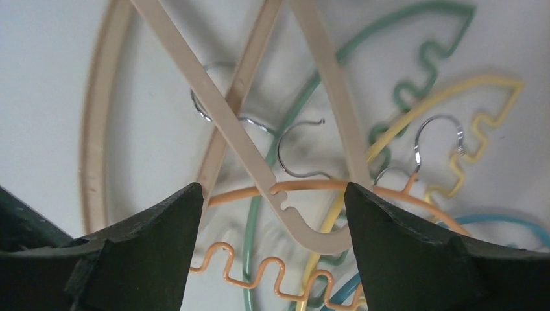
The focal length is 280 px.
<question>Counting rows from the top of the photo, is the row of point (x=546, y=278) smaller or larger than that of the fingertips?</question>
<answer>larger</answer>
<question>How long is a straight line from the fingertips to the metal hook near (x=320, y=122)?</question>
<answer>about 12.1 centimeters</answer>
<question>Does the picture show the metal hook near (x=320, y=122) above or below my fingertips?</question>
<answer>above</answer>
